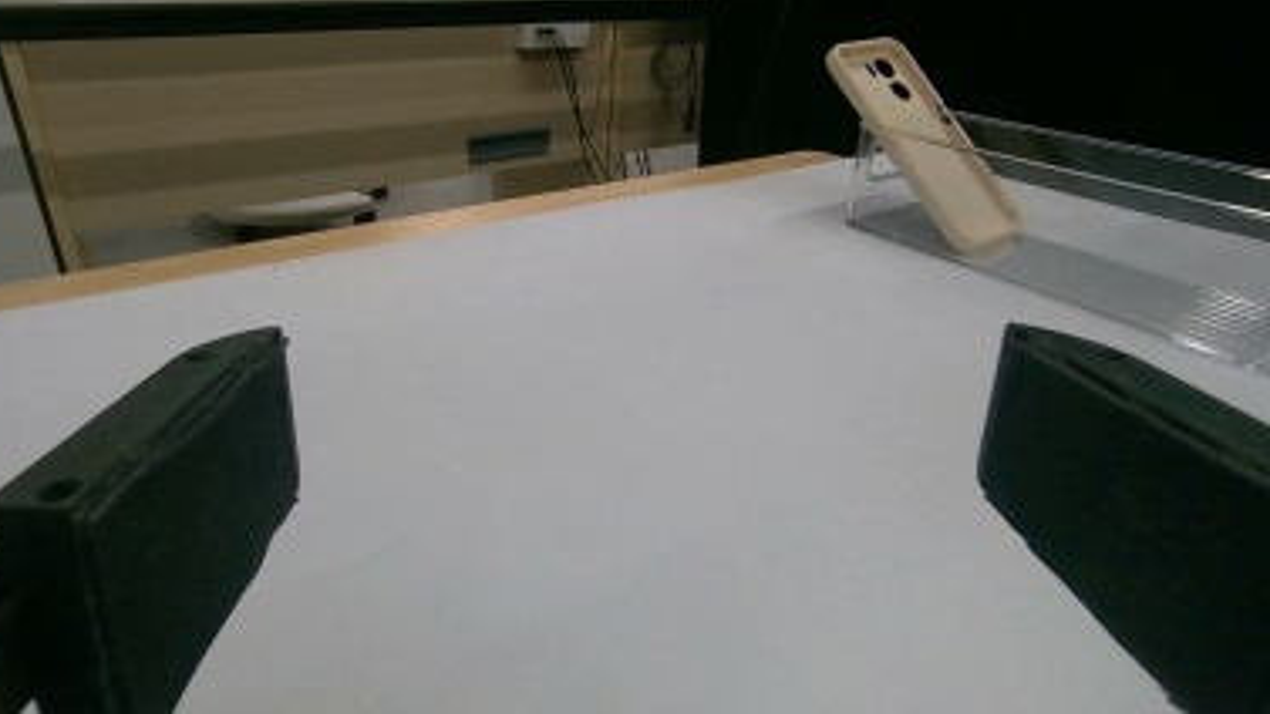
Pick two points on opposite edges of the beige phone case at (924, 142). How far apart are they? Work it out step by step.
Real size ≈ 17.1 cm
Endpoints: (853, 41), (995, 242)
Size in pixels = √((995 − 853)² + (242 − 41)²) = 246 px
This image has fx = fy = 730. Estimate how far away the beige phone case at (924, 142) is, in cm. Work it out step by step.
Depth = focal length × real size ÷ size in pixels = 730 × 17.1 ÷ 246 = 50.7 cm
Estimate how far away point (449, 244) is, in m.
0.469
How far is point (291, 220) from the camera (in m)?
2.040
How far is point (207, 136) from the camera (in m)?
1.328
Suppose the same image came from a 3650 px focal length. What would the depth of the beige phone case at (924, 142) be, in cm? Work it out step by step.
Depth = focal length × real size ÷ size in pixels = 3650 × 17.1 ÷ 246 = 253.7 cm
